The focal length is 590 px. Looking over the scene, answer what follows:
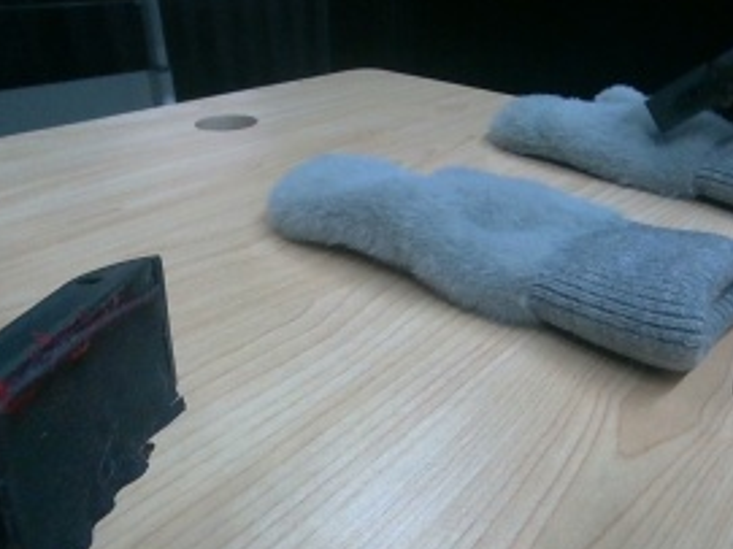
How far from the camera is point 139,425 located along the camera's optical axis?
0.278ft

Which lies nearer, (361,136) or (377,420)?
(377,420)

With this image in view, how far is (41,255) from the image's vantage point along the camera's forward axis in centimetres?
28.7

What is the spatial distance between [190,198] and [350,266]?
126 millimetres

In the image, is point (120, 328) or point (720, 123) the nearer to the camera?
point (120, 328)

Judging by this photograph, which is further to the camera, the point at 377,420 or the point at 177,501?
the point at 377,420

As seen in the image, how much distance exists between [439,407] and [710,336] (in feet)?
0.306

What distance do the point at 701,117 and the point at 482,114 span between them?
0.193 metres

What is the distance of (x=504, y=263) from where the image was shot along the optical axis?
229mm

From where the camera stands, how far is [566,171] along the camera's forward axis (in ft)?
1.265

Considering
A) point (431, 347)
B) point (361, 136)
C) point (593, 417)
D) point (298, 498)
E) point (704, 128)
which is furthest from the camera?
point (361, 136)

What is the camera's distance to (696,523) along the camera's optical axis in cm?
15.0

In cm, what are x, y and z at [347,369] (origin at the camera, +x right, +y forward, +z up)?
(-0.6, 21.0, -3.3)

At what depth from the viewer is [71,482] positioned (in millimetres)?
69

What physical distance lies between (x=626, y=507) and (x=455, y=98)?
46.3cm

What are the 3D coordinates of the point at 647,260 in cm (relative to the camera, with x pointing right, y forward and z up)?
(9.9, 20.0, 0.5)

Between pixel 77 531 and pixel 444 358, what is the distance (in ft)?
0.513

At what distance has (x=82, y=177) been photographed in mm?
378

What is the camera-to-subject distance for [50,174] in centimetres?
38.5

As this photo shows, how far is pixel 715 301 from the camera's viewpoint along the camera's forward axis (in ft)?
0.642

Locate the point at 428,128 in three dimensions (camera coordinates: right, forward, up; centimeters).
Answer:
(5.1, 47.1, 11.8)

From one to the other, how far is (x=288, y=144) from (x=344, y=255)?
18.0 cm

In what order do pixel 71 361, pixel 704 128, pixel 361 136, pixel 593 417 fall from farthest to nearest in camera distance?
1. pixel 361 136
2. pixel 704 128
3. pixel 593 417
4. pixel 71 361
